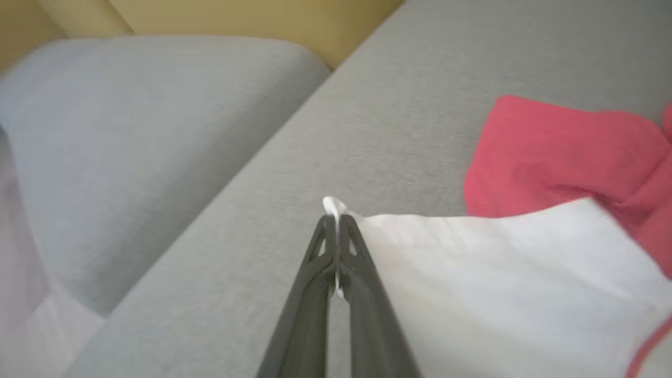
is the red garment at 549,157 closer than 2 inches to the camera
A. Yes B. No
B. No
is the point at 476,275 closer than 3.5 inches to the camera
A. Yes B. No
B. No
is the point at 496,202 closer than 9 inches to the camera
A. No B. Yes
B. Yes
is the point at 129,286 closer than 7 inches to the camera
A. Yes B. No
B. No
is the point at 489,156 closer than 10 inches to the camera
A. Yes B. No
A. Yes
